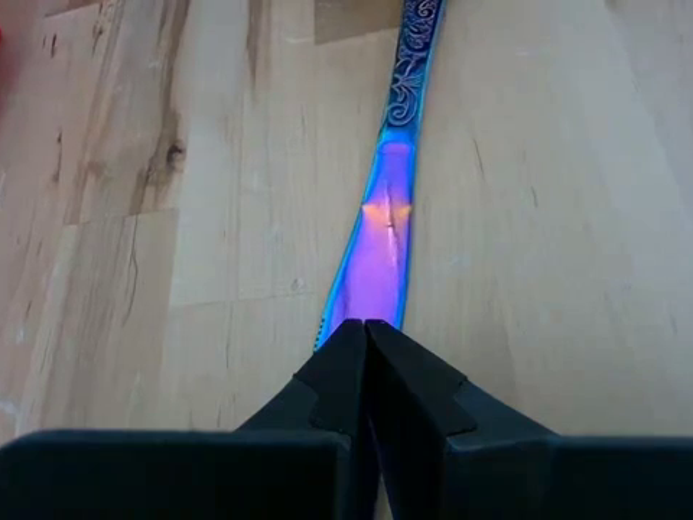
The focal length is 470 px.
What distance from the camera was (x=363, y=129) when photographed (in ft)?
0.41

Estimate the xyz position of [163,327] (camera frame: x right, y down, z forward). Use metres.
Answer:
(-0.047, 0.017, 0.116)

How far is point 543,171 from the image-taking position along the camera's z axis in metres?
0.11

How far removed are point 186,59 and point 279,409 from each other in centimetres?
12.8

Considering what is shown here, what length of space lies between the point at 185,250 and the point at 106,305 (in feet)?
0.09

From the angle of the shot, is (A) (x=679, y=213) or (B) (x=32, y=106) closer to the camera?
(A) (x=679, y=213)

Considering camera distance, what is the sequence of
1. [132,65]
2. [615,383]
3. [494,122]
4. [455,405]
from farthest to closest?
[132,65] → [494,122] → [615,383] → [455,405]

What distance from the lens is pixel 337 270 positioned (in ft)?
0.36

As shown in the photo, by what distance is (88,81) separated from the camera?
155 millimetres

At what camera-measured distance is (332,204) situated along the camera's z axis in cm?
11.8

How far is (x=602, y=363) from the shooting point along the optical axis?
0.10 m

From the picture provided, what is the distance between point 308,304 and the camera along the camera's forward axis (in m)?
0.11

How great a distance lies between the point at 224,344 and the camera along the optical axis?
0.11 meters

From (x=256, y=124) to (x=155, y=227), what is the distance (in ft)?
0.13

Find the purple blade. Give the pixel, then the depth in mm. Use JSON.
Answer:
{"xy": [378, 260], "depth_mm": 108}

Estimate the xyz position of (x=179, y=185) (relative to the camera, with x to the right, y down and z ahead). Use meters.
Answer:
(-0.048, -0.022, 0.132)

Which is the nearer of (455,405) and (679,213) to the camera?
(455,405)

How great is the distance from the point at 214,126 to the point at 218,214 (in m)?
0.03
